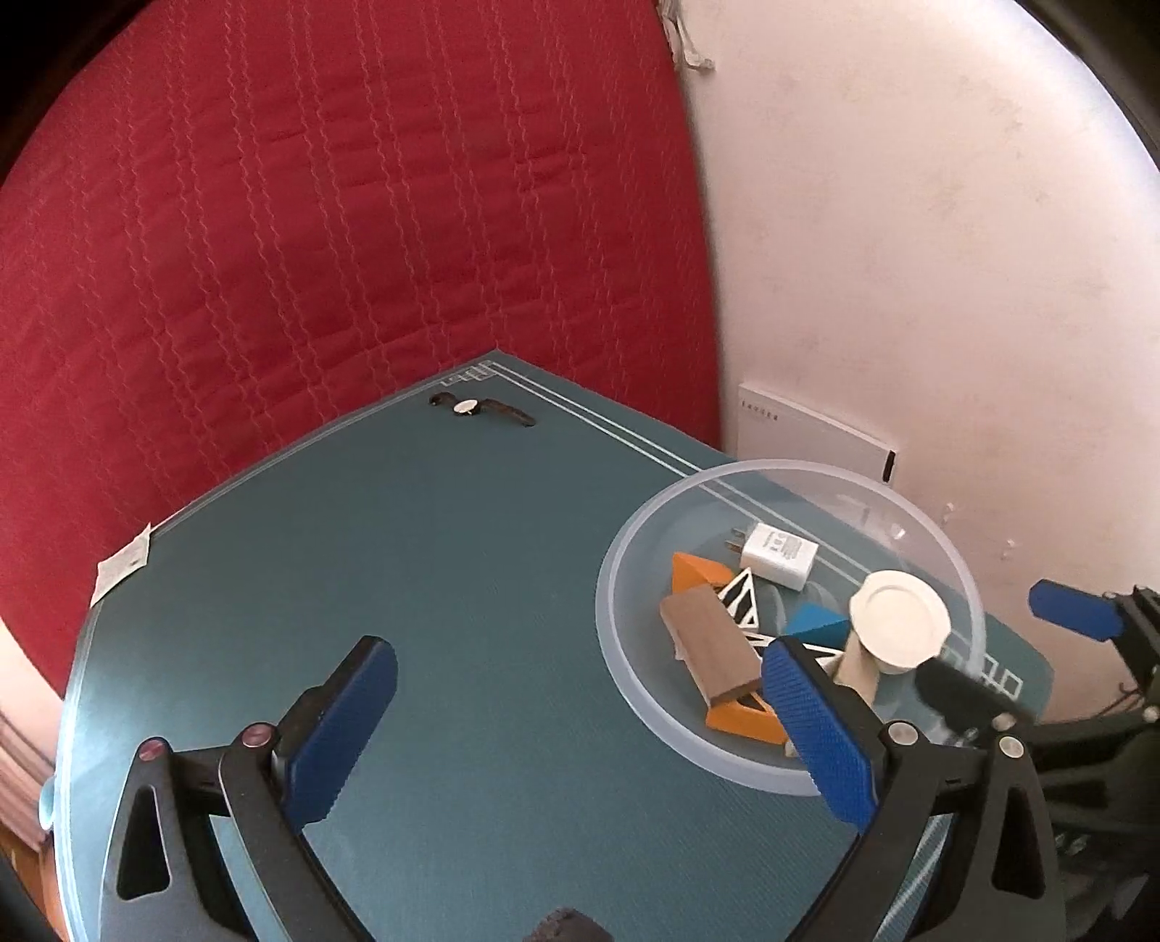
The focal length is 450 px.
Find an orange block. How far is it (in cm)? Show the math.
Location: (690, 570)
Edges: (672, 572), (734, 574)
Apparent size = sqrt((734 - 672)^2 + (574 - 572)^2) = 62 px
Physical size: about 3.3 cm
Distance from the camera = focal length * physical size / apparent size = 450 * 3.3 / 62 = 24.0 cm
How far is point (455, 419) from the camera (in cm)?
48.8
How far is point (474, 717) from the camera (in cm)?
20.7
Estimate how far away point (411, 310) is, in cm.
57.9
